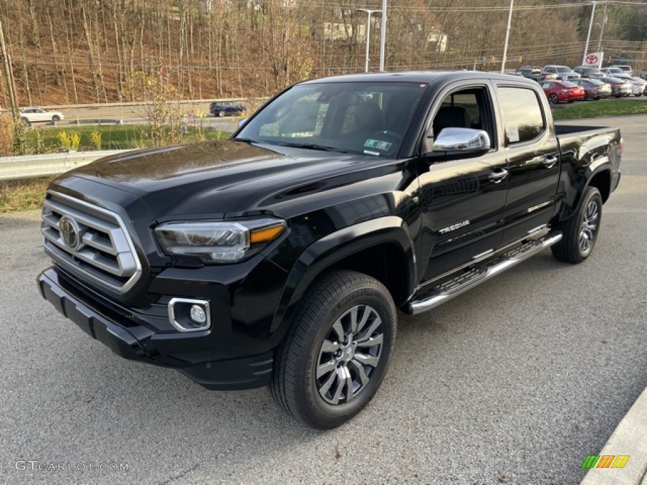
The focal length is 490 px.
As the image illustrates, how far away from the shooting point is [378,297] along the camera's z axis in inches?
111

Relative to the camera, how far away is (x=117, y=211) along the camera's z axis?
2.42 meters

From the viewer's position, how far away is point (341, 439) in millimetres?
2717

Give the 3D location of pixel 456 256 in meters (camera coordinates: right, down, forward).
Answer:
(0.96, 0.10, 3.55)

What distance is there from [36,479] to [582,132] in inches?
215

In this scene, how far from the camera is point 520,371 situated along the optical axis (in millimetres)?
3377

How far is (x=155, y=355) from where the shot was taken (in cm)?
231

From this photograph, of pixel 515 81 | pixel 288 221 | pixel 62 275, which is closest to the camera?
pixel 288 221

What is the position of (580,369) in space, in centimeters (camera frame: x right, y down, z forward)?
(178, 88, 340)

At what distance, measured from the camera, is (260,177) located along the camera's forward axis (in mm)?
2701

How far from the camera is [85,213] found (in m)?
2.64

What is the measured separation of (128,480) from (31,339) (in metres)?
1.82

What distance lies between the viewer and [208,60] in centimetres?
5816

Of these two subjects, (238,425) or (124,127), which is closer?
(238,425)

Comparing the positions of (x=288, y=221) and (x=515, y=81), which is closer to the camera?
(x=288, y=221)

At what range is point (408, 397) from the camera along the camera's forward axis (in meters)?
3.09

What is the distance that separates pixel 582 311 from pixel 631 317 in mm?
371

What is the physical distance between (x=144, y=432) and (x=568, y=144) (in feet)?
14.6

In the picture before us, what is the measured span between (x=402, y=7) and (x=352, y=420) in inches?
2638

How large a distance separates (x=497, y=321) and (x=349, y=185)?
2.14 metres

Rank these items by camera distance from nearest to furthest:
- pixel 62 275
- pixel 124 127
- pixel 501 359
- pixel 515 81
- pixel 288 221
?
pixel 288 221
pixel 62 275
pixel 501 359
pixel 515 81
pixel 124 127

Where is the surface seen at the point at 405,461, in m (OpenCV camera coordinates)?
(0.42, 1.13, 2.54)

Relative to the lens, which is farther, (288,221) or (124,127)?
(124,127)
